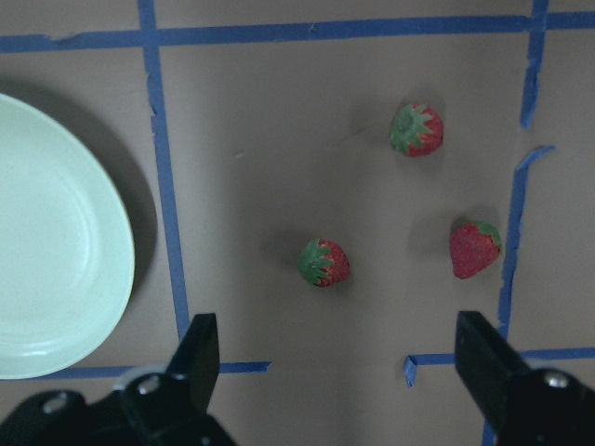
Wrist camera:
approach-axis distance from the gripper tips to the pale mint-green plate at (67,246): 0.133 metres
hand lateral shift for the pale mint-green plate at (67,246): Left: 0.176 metres
